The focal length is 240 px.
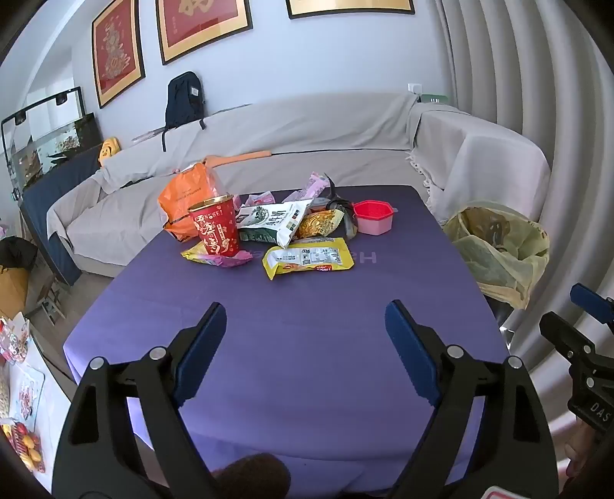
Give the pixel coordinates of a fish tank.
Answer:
(46,142)

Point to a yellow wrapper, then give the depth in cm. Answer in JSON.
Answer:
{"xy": [309, 259], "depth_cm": 31.1}

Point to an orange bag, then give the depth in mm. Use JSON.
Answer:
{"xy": [188, 200], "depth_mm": 392}

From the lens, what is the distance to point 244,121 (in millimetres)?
1066

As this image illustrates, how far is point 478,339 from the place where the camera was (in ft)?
0.581

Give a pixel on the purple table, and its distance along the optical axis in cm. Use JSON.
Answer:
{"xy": [292, 346], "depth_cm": 21.5}

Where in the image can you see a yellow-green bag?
(495, 250)

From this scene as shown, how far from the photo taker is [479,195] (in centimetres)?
45.7

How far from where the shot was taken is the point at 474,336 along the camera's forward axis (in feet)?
0.595

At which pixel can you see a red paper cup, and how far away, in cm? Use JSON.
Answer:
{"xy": [215, 227], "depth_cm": 31.6}

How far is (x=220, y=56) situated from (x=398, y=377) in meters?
1.654

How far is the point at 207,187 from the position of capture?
1.243 ft

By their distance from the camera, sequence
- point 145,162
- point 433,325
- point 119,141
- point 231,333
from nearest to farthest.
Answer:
point 433,325 → point 231,333 → point 145,162 → point 119,141

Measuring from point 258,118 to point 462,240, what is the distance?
3.529 ft

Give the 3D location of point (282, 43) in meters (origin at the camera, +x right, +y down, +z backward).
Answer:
(-0.125, -1.139, -0.966)

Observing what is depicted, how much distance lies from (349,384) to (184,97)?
1.576 meters

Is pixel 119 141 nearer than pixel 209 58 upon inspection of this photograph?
No

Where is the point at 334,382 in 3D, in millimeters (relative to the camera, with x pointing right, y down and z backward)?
(25, 118, -177)

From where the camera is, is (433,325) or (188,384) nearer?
(188,384)

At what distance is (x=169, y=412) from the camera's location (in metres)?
0.043

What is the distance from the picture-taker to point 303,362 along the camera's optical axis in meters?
0.198

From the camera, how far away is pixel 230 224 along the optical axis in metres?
0.331

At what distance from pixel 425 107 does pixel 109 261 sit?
5.565 ft
